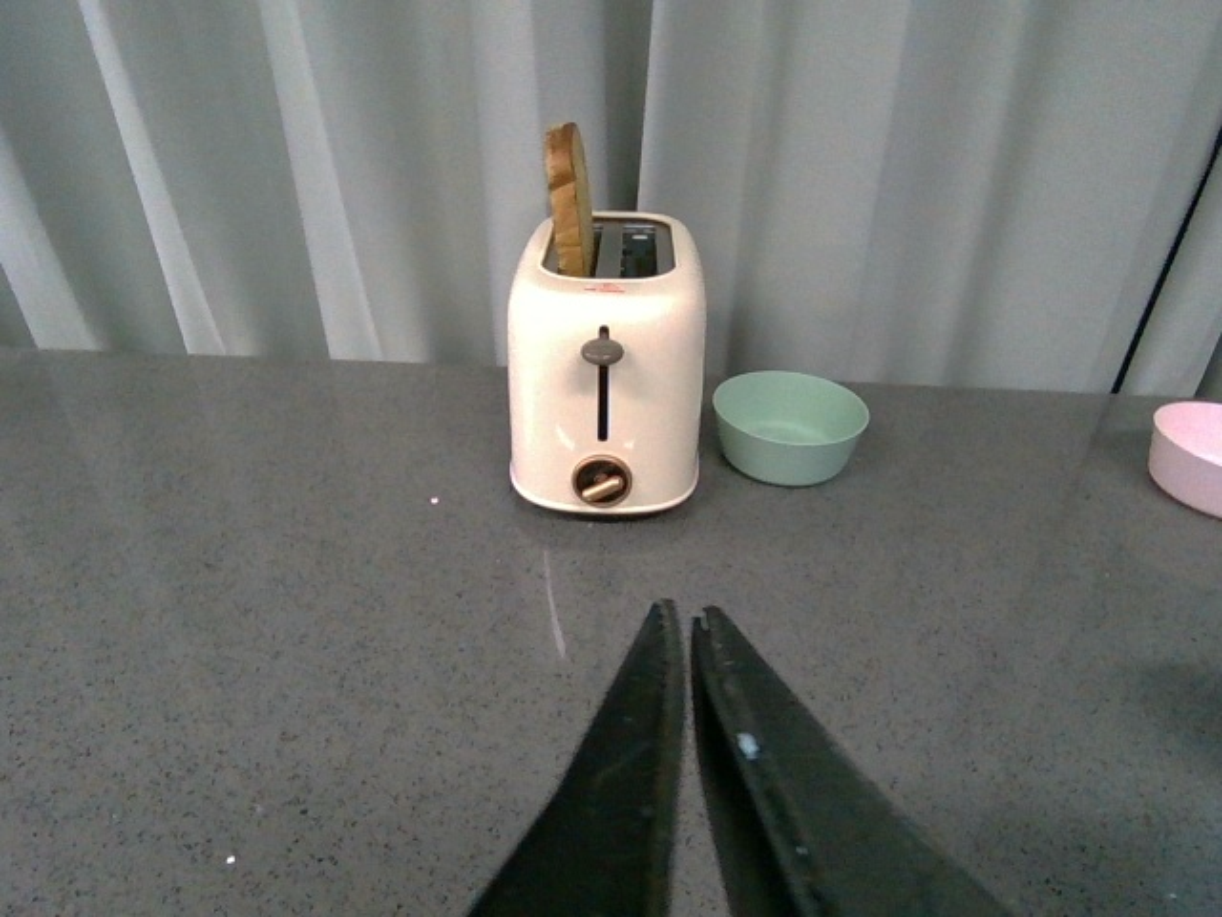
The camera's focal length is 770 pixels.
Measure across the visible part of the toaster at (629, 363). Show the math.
True span: about 12.3 cm
Opposite edges: (508, 363), (703, 363)
Span in the image = 703 - 508 = 195 px
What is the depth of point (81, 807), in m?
0.342
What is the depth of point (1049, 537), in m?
0.531
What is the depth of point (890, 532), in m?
0.533
